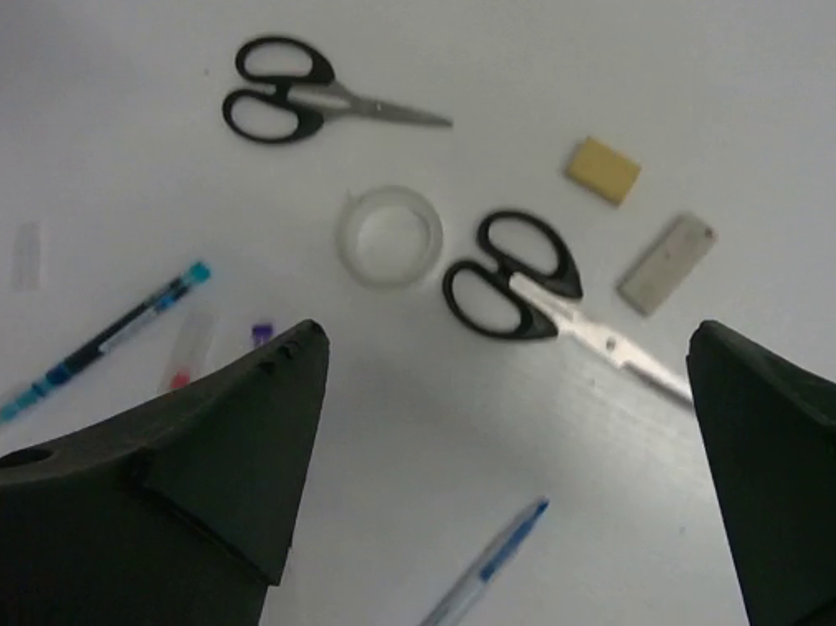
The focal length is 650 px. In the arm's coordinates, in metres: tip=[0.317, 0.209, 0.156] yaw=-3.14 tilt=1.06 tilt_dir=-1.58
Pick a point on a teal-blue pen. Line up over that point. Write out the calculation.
Teal-blue pen: at (465, 593)
Spot straight below the gripper: (502, 360)
Offset right in the picture ≈ -0.017 m
Offset up in the picture ≈ -0.104 m
Picture right, in the arm's axes = (cos(yaw), sin(yaw)) = (cos(-3.14), sin(-3.14)) = (-1.000, -0.002)
Picture up, in the arm's axes = (-sin(yaw), cos(yaw)) = (0.002, -1.000)
Move = offset right × picture right + offset up × picture up = -0.017 × (-1.000, -0.002) + (-0.104) × (0.002, -1.000) = (0.017, 0.104) m
New position = tip + move = (0.317, 0.209) + (0.017, 0.104) = (0.334, 0.313) m
Distance to move = √(0.017² + 0.104²) = 0.105 m
Lined up already (within 0.02 m)? 0.105 ≥ 0.02, so no
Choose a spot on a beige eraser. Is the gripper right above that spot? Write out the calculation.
Beige eraser: at (597, 167)
Spot straight below the gripper: (502, 360)
Offset right in the picture ≈ 0.047 m
Offset up in the picture ≈ 0.093 m
Picture right, in the arm's axes = (cos(yaw), sin(yaw)) = (cos(-3.14), sin(-3.14)) = (-1.000, -0.002)
Picture up, in the arm's axes = (-sin(yaw), cos(yaw)) = (0.002, -1.000)
Move = offset right × picture right + offset up × picture up = 0.047 × (-1.000, -0.002) + 0.093 × (0.002, -1.000) = (-0.047, -0.093) m
New position = tip + move = (0.317, 0.209) + (-0.047, -0.093) = (0.270, 0.116) m
Distance to move = √((-0.047)² + (-0.093)²) = 0.104 m
Lined up (within 0.02 m)? 0.104 ≥ 0.02, so no
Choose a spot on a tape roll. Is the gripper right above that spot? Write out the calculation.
Tape roll: at (384, 197)
Spot straight below the gripper: (502, 360)
Offset right in the picture ≈ -0.059 m
Offset up in the picture ≈ 0.081 m
Picture right, in the arm's axes = (cos(yaw), sin(yaw)) = (cos(-3.14), sin(-3.14)) = (-1.000, -0.002)
Picture up, in the arm's axes = (-sin(yaw), cos(yaw)) = (0.002, -1.000)
Move = offset right × picture right + offset up × picture up = -0.059 × (-1.000, -0.002) + 0.081 × (0.002, -1.000) = (0.059, -0.081) m
New position = tip + move = (0.317, 0.209) + (0.059, -0.081) = (0.376, 0.128) m
Distance to move = √(0.059² + (-0.081)²) = 0.100 m
Lined up (within 0.02 m)? 0.100 ≥ 0.02, so no
